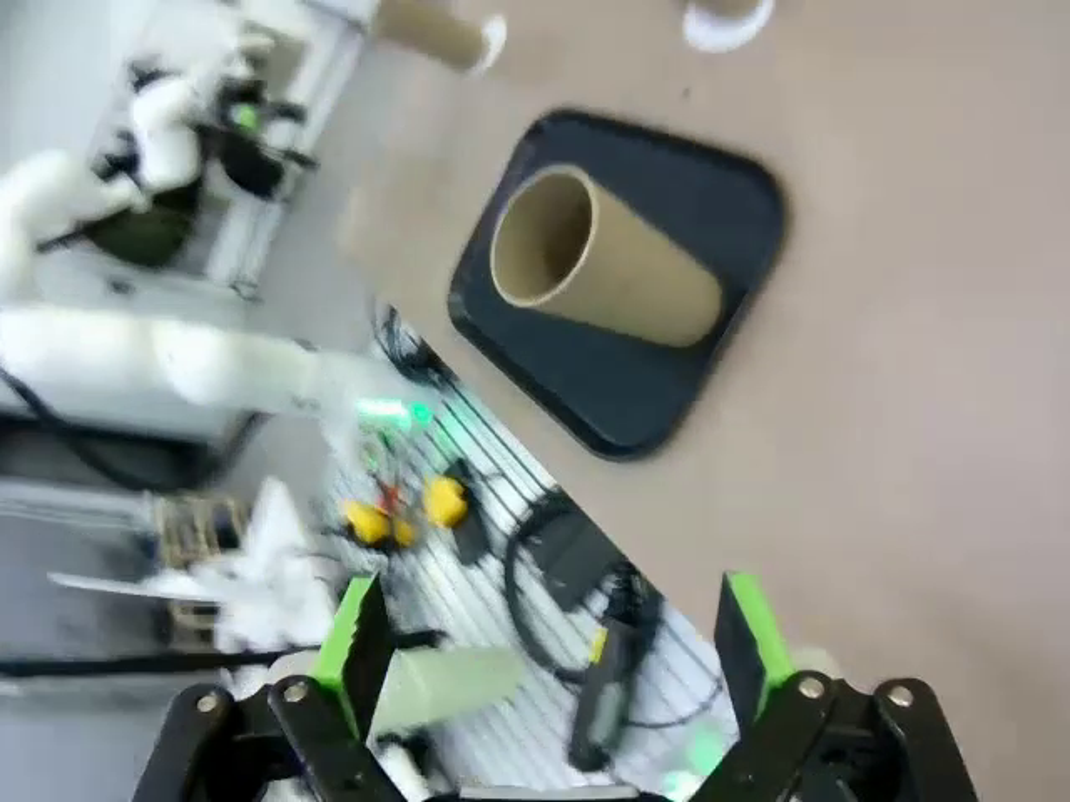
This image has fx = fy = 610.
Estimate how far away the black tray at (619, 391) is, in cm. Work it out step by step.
True size ~ 26.1 cm
Edge pixels: (535, 398), (682, 139)
Size in pixels = sqrt((682 - 535)**2 + (398 - 139)**2) = 298 px
Depth = focal length * true size / size in pixels = 610 * 26.1 / 298 = 53.4 cm
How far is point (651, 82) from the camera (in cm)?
50.8
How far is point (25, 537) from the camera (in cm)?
257.7
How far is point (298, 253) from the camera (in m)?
3.363
